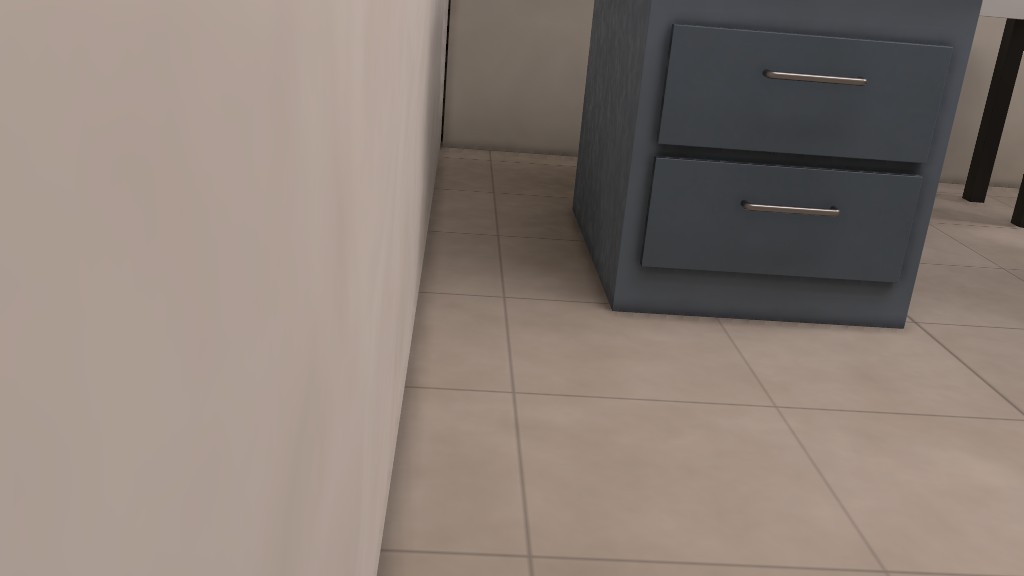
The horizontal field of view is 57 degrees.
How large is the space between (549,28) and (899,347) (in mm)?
2041

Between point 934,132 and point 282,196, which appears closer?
point 282,196

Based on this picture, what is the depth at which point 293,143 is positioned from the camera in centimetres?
39.6

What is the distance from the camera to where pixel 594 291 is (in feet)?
7.535

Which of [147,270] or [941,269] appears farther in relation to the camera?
[941,269]

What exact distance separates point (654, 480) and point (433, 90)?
1294 mm

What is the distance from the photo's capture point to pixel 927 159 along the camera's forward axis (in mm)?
2084

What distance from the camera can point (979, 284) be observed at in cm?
261.1

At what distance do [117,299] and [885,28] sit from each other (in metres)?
2.062

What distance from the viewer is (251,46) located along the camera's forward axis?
0.306 m

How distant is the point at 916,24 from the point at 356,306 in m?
1.696

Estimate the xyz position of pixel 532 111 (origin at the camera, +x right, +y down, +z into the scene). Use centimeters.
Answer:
(8.2, -70.4, 374.7)

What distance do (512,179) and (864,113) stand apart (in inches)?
60.07

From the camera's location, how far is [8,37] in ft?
0.467

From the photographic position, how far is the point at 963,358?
207.8 centimetres

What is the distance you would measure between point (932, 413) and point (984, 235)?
1603mm

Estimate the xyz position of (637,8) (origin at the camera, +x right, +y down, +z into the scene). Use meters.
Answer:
(0.280, -0.623, 2.091)

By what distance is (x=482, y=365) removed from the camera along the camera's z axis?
6.027ft

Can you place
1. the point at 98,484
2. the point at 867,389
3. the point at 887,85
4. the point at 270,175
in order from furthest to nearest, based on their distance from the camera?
1. the point at 887,85
2. the point at 867,389
3. the point at 270,175
4. the point at 98,484

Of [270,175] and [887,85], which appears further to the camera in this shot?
[887,85]

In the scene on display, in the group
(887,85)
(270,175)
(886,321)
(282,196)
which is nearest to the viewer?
(270,175)

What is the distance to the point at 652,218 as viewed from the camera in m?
2.083

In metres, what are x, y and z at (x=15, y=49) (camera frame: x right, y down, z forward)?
(-0.077, -0.037, 0.145)
